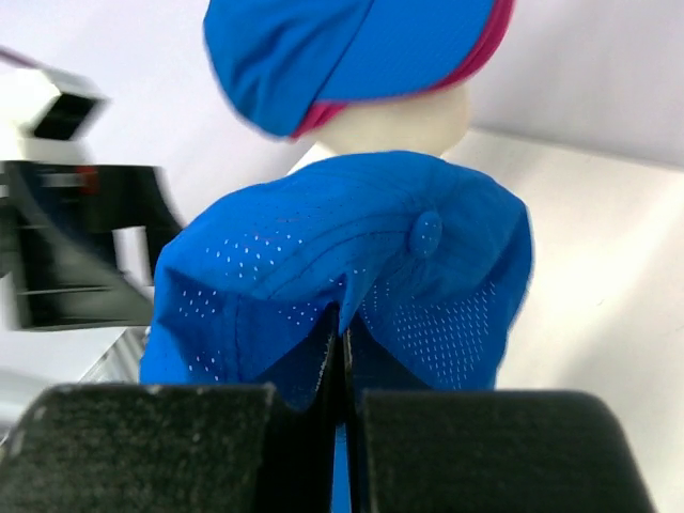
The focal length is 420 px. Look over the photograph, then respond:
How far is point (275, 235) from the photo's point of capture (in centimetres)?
12.8

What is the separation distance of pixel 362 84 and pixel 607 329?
1.286ft

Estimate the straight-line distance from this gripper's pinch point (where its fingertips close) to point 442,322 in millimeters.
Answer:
38

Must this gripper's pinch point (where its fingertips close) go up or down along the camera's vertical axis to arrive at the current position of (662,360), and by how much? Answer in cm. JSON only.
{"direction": "down", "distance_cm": 8.9}

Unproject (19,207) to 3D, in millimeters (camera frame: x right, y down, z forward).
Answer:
(-190, -30, 240)

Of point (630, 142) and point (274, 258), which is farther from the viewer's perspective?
point (630, 142)

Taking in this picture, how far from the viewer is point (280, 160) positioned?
101.5 cm

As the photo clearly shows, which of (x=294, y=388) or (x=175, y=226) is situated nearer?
(x=294, y=388)

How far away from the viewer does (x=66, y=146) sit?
0.301 m

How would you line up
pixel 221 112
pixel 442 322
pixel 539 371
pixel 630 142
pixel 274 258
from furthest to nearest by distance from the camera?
pixel 221 112 > pixel 630 142 > pixel 539 371 > pixel 442 322 > pixel 274 258

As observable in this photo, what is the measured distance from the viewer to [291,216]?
0.132 meters

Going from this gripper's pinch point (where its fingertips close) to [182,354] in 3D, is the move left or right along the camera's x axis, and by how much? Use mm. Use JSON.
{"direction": "left", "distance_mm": 51}

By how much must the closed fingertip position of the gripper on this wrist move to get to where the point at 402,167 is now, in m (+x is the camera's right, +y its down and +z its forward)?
(0.021, -0.050, 0.003)

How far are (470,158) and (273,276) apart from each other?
672mm

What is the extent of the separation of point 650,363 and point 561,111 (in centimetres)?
37.0

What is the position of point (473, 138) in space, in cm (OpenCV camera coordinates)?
(23.0, -21.9, 75.3)

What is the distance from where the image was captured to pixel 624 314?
1.558 feet

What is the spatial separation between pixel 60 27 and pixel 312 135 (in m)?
0.565

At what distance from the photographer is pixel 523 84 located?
2.035ft

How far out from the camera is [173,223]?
33.1cm

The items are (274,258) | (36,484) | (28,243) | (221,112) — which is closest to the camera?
(36,484)

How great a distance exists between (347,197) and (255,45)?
0.233 meters

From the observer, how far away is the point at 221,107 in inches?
34.48

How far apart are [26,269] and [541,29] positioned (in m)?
0.604

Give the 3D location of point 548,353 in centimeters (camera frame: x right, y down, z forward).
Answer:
(23.9, 11.1, 49.1)

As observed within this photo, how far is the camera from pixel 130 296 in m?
0.242

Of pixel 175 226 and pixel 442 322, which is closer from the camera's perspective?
pixel 442 322
